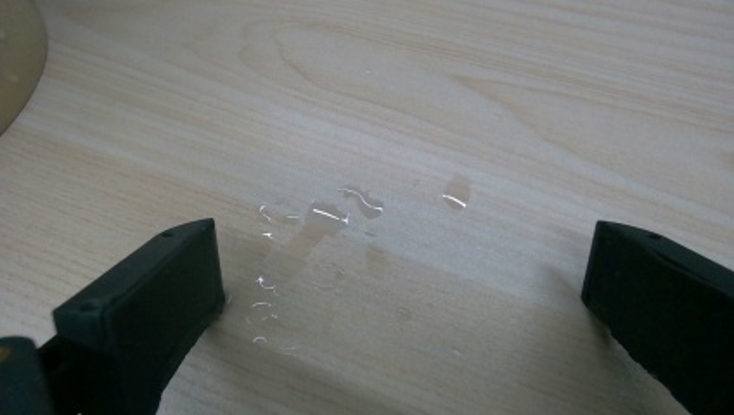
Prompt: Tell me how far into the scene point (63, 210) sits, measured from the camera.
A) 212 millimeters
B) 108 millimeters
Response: B

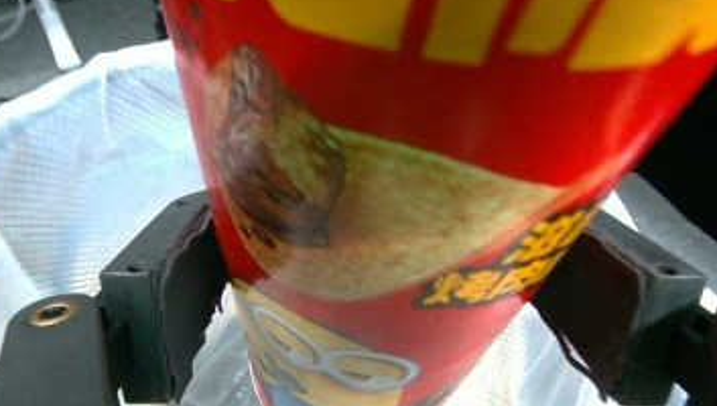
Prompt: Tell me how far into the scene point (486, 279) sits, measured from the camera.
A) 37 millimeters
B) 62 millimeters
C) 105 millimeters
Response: B

